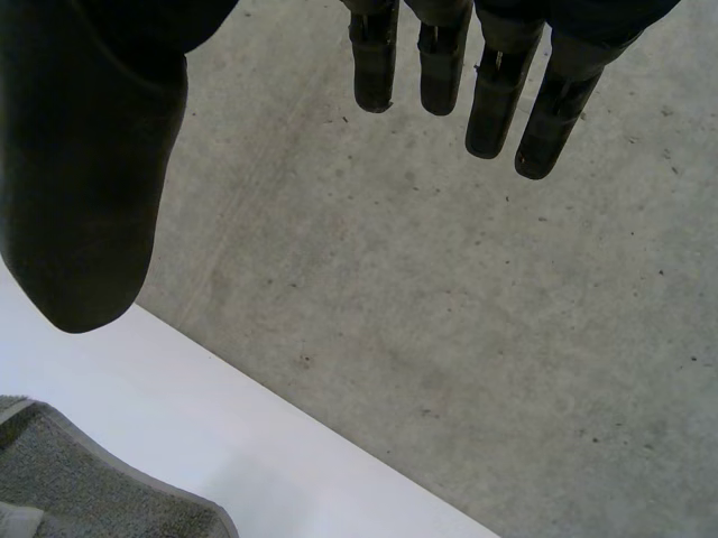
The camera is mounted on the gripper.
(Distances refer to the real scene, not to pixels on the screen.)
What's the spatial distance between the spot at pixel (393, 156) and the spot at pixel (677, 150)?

The actual distance between the spot at pixel (393, 156) and the spot at pixel (677, 150) is close to 386 millimetres.

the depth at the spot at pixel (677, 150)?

The depth of the spot at pixel (677, 150) is 596 millimetres.

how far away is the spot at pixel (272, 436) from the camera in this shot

Along the camera's viewing axis, the spot at pixel (272, 436) is 615 millimetres out.

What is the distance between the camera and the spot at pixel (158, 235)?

In this image, the depth of the spot at pixel (158, 235) is roughly 712 millimetres.

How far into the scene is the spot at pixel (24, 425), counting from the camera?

Seen from the camera, the spot at pixel (24, 425) lies at a depth of 299 millimetres.

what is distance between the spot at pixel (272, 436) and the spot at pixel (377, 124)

The spot at pixel (272, 436) and the spot at pixel (377, 124) sit about 471 millimetres from each other.

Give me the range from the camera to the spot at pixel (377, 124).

The camera sees the spot at pixel (377, 124) at a depth of 648 millimetres.

